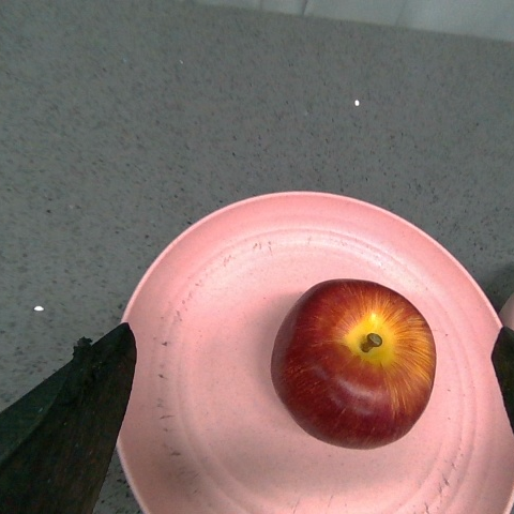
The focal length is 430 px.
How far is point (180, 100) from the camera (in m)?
0.348
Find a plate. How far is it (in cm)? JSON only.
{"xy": [210, 441], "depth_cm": 22.4}
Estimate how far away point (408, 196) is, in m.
0.335
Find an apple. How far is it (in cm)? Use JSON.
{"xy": [352, 359], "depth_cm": 18.3}
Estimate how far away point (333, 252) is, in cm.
28.9
